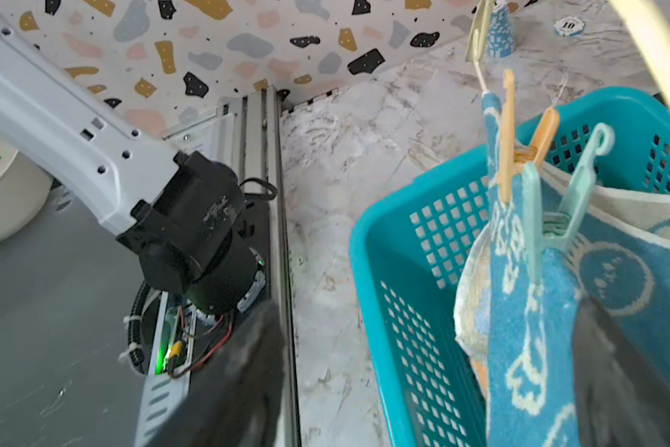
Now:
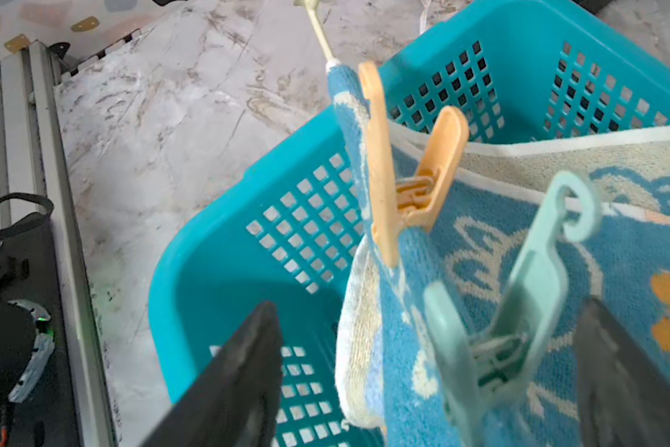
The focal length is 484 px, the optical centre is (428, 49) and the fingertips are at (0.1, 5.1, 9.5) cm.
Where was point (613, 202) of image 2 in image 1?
out of view
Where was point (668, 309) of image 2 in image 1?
out of view
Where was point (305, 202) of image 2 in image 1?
[448, 211]
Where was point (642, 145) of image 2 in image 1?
out of view
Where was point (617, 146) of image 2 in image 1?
out of view
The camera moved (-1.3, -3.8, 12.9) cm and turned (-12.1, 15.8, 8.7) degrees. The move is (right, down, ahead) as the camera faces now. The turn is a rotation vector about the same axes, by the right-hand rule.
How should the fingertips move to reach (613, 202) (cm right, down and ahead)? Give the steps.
Same point in image 1: out of view, so can't triangulate
Depth ≈ 22.4 cm
Right of the camera ≈ 8.6 cm
Down from the camera ≈ 6.6 cm
Offset = (right, down, depth) - fingertips = (8.6, 6.6, 22.4) - (0.1, 5.1, 9.5) = (8.5, 1.5, 12.9) cm
Between the fingers? no
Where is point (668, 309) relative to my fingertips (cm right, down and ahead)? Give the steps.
Same point in image 1: out of view, so can't triangulate
Depth ≈ 19.4 cm
Right of the camera ≈ 9.6 cm
Down from the camera ≈ 9.7 cm
Offset = (right, down, depth) - fingertips = (9.6, 9.7, 19.4) - (0.1, 5.1, 9.5) = (9.5, 4.6, 9.9) cm
Between the fingers? no
